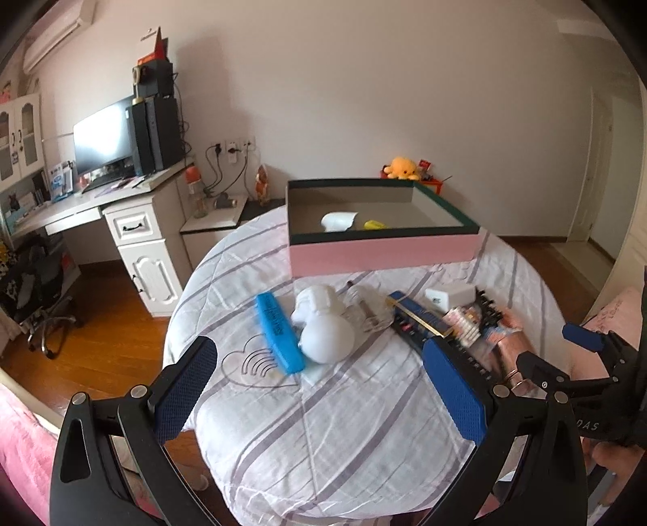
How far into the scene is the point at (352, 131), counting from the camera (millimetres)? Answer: About 1238mm.
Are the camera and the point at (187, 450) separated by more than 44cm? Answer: Yes.
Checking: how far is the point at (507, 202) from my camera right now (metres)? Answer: About 1.57m.
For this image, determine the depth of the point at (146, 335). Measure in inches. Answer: About 41in.
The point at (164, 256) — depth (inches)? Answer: About 38in.
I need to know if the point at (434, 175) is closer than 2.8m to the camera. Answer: Yes.
